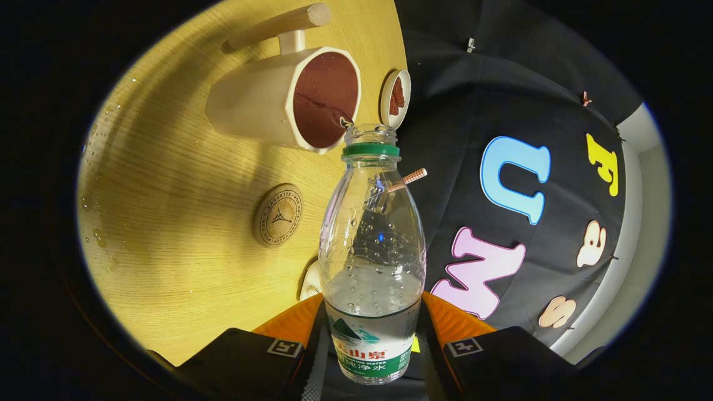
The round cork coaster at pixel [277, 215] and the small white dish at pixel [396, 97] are 520 mm apart.
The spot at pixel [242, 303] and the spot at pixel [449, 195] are 625 mm apart.
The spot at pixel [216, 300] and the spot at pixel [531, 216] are 830 mm apart.
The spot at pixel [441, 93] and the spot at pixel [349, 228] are 850 mm apart.
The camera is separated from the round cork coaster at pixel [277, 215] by 253 mm.
